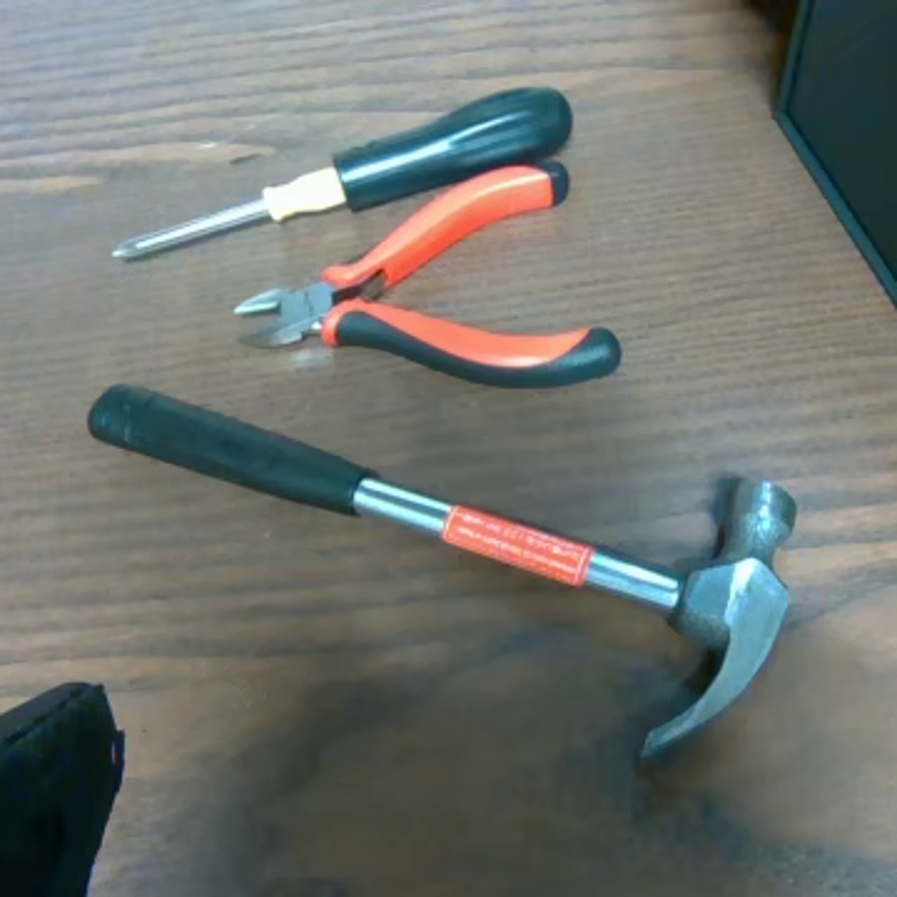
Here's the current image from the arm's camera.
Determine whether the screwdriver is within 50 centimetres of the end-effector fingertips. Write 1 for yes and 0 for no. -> 1
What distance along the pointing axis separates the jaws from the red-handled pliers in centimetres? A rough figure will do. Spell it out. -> Fifteen centimetres.
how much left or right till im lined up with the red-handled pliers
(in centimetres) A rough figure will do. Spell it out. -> Left: five centimetres.
